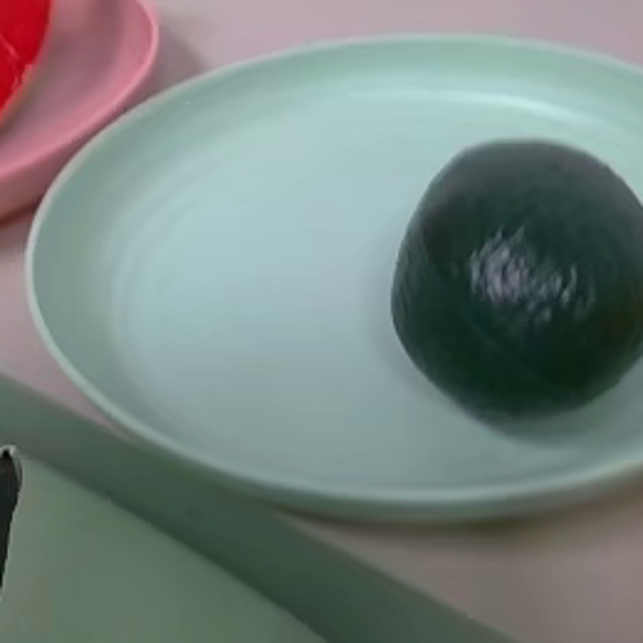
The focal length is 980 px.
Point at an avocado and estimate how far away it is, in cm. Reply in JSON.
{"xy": [530, 290], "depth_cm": 19.1}
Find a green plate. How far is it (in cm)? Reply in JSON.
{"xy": [211, 248], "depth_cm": 26.4}
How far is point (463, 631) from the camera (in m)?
0.174
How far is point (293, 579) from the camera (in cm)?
18.7
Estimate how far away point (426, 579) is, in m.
0.183
